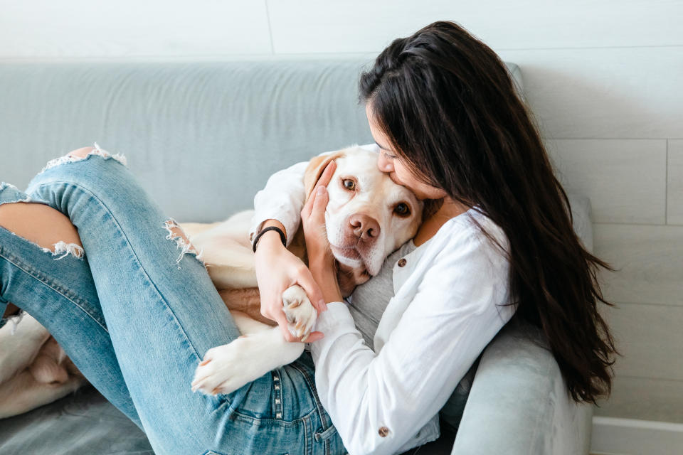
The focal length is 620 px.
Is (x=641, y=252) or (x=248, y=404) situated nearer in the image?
(x=248, y=404)

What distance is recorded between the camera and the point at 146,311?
3.69 feet

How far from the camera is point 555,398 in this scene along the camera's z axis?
3.16ft

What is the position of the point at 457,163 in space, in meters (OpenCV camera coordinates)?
(0.19, -0.10, 1.01)

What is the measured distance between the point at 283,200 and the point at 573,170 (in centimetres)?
84

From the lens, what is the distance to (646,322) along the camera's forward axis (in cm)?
176

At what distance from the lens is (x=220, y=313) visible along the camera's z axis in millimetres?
1178

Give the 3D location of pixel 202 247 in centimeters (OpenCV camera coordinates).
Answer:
(-30, 4, 133)

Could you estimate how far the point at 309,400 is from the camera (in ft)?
3.69

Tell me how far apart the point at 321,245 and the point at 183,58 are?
42.8 inches

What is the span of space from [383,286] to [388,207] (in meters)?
0.16

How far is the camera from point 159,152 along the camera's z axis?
1.79 meters

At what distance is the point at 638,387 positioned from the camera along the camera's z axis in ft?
6.02

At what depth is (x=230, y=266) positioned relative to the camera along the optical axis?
131 cm

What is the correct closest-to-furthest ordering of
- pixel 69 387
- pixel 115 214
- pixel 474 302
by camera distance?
pixel 474 302
pixel 115 214
pixel 69 387

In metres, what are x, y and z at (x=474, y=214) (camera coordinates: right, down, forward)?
(0.22, -0.02, 1.04)

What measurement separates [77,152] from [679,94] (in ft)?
4.72

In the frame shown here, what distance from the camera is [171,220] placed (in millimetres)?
1291

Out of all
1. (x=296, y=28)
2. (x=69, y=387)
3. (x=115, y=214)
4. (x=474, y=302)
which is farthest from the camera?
(x=296, y=28)

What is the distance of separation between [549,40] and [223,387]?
120cm

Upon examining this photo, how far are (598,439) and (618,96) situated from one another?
1.05 metres

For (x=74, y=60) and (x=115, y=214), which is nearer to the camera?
(x=115, y=214)
